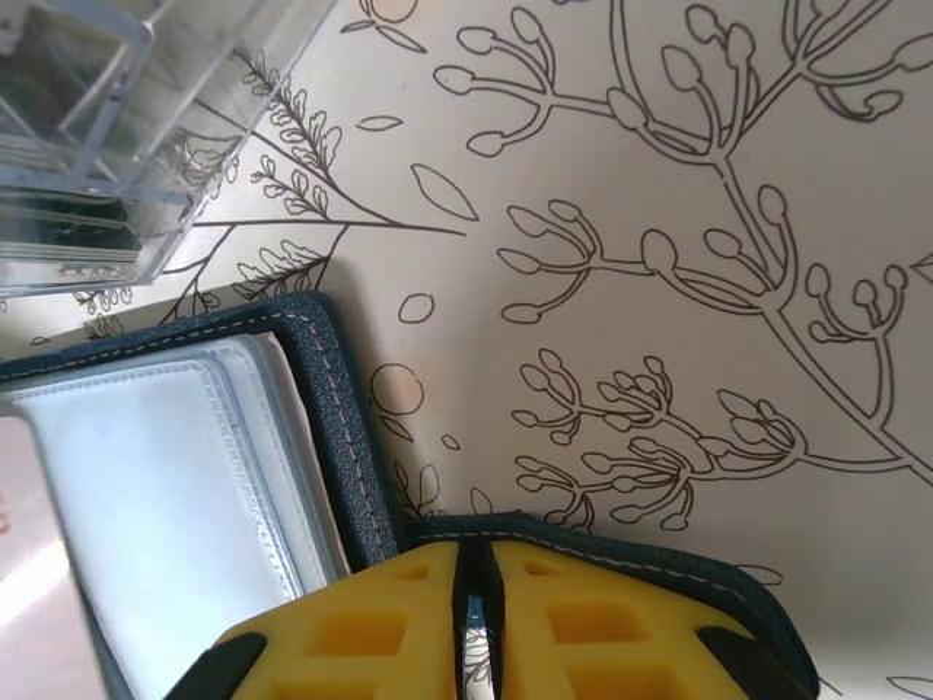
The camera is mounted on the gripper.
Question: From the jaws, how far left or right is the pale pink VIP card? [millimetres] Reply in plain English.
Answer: The horizontal offset in the image from the tool tip to the pale pink VIP card is 91 mm left.

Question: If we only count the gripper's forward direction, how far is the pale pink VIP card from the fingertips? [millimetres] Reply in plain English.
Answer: The remaining forward travel before the fingers are even with the pale pink VIP card is 13 mm.

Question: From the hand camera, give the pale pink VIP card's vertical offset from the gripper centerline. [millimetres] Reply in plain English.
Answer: In the wrist camera image, the vertical offset of the pale pink VIP card from the gripper's pointing line is 37 mm down.

